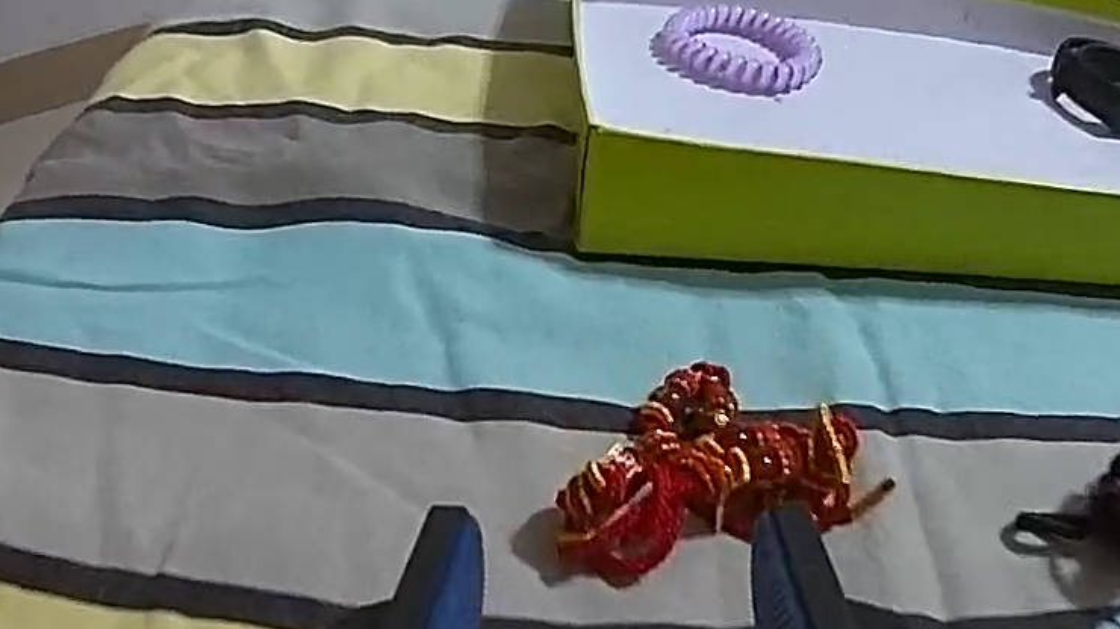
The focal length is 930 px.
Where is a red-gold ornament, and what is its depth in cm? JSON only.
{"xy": [710, 490], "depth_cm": 17.0}
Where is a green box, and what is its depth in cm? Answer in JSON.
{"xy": [930, 233], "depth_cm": 22.4}
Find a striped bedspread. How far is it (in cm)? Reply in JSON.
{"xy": [262, 309], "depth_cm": 20.0}
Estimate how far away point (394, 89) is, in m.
0.273
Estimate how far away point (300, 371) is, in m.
0.189
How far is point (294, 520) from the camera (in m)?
0.162
